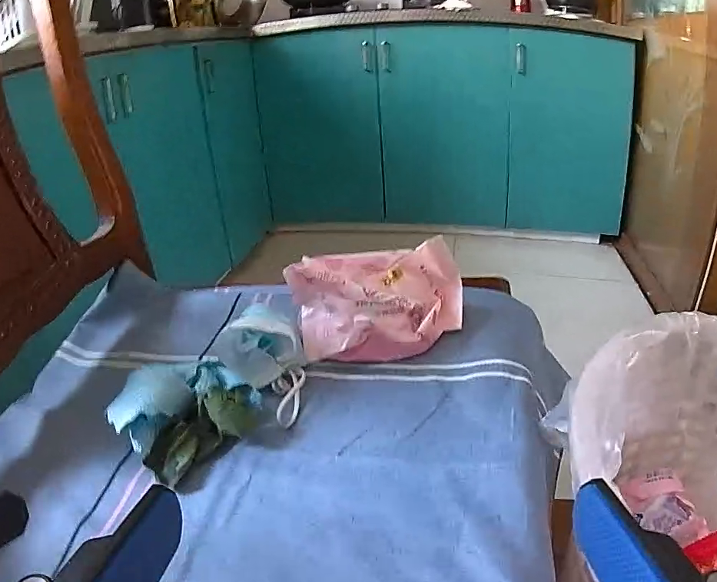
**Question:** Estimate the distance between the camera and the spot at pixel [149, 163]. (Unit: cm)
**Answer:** 101.0 centimeters

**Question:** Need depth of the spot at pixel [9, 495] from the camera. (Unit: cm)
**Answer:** 12.3 centimeters

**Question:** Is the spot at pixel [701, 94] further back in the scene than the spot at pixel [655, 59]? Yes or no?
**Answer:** no

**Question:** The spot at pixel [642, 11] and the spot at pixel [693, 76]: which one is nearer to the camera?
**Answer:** the spot at pixel [693, 76]

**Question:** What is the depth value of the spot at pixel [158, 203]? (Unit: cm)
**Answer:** 106.5 centimeters

